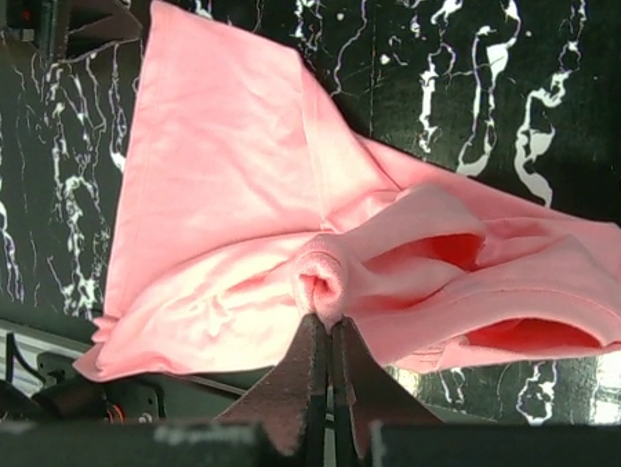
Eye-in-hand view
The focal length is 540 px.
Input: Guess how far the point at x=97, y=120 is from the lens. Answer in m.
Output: 0.554 metres
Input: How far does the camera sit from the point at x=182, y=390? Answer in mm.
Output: 543 millimetres
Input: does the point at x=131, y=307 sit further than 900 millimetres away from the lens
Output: no
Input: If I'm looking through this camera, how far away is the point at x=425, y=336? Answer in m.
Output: 0.183 metres
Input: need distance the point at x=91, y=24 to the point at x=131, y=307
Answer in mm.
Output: 269 millimetres
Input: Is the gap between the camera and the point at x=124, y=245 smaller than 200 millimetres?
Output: no
